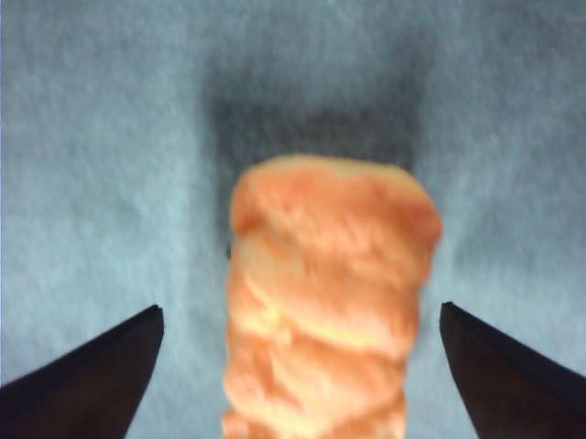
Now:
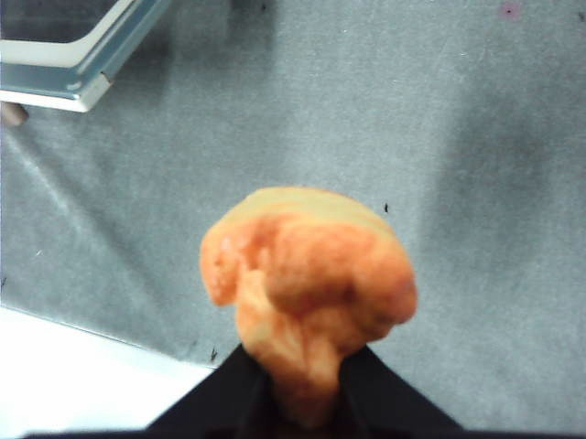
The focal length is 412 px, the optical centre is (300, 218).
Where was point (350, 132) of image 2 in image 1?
[133, 120]
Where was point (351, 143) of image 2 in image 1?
[140, 141]
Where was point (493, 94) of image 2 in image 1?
[396, 32]
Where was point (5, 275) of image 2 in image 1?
out of view
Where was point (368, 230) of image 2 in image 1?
moved
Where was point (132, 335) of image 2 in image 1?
out of view
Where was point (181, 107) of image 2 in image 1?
out of view
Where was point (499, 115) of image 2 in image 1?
[408, 77]
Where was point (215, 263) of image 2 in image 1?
moved
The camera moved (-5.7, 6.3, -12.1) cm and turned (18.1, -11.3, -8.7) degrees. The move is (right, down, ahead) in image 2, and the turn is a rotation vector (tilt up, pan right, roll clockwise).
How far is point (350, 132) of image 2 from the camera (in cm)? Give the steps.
In image 1: (133, 120)
Lens distortion: small
Corrected for the turn = (133, 120) rotated by (-18.1, 11.3, 8.7) degrees = (231, 237)
Shift in x = 231 − 350 = -119 px
Pixels from centre = 231 − 300 = -69 px
Depth = (focal length × move right − pixels from centre × move ahead) ÷ shift = (412 × (-5.7) − (-69) × (-12.1)) ÷ (-119) = (-2348.4 − 834.9) ÷ (-119) = -3183.3 ÷ (-119) = 26.8 cm
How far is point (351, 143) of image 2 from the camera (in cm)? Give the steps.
In image 1: (140, 141)
Lens distortion: small
Corrected for the turn = (140, 141) rotated by (-18.1, 11.3, 8.7) degrees = (233, 257)
Shift in x = 233 − 351 = -118 px
Pixels from centre = 233 − 300 = -67 px
Depth = (focal length × move right − pixels from centre × move ahead) ÷ shift = (412 × (-5.7) − (-67) × (-12.1)) ÷ (-118) = (-2348.4 − 810.7) ÷ (-118) = -3159.1 ÷ (-118) = 26.8 cm
